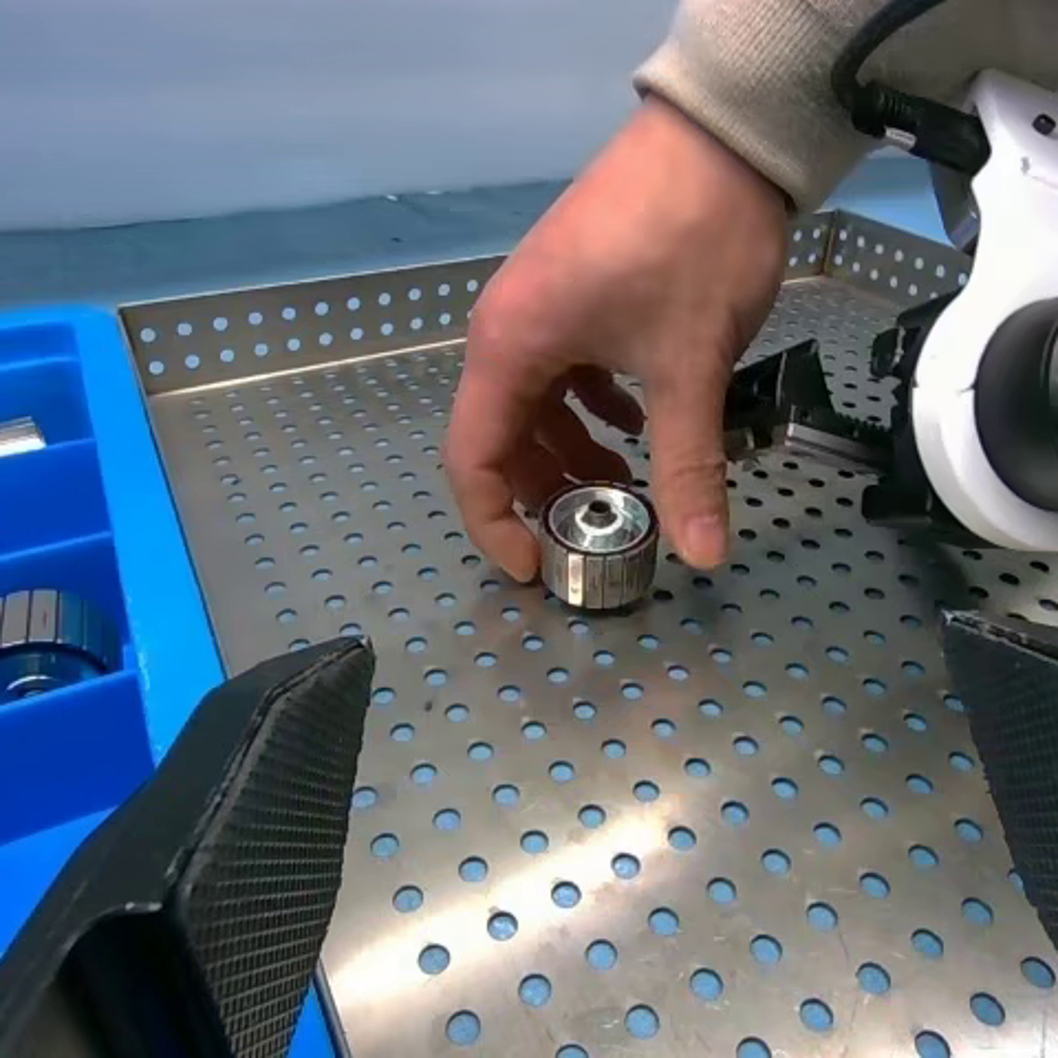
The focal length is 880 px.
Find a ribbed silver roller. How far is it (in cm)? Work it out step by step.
Position in the image: (596, 527)
Opposite edges: (599, 483), (599, 609)
Apparent span = 609 − 483 = 126 px
True span ≈ 4.0 cm
Distance from the camera = focal length × true span / apparent span = 880 × 4.0 / 126 = 27.9 cm
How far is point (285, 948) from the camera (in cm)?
7.7
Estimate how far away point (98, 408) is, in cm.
23.8
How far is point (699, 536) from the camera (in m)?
0.242
